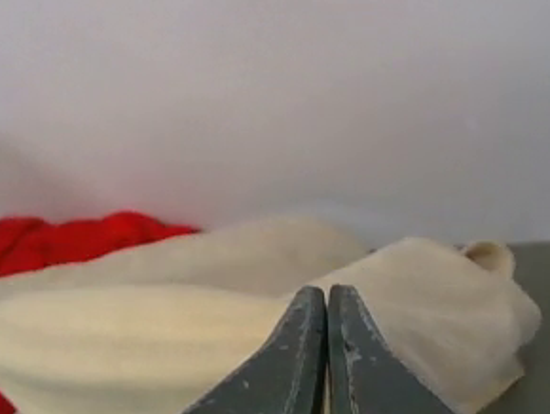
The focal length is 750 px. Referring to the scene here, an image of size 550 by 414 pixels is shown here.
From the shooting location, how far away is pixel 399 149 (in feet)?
2.229

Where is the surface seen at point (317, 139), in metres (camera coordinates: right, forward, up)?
(0.041, 0.704, 0.064)

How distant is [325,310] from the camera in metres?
0.128

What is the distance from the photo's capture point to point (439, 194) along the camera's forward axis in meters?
0.713

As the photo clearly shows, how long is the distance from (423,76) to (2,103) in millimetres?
455

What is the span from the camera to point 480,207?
710 mm

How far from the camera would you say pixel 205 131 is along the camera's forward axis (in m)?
0.747

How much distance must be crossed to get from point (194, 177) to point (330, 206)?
0.497 feet

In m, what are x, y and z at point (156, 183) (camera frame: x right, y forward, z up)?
(-0.130, 0.844, 0.027)

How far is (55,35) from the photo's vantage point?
69.7 centimetres

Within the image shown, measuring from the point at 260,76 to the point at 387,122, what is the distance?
0.119m

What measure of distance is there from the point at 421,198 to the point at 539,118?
0.160 m

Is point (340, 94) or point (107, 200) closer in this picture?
point (340, 94)

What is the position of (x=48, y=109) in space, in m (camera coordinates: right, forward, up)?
(-0.233, 0.792, 0.101)

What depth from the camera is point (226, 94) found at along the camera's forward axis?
2.267 ft

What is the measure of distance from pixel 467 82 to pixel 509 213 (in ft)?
0.557

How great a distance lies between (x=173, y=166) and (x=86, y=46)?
165 millimetres

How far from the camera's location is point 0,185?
950 mm

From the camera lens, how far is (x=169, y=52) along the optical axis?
2.199 feet
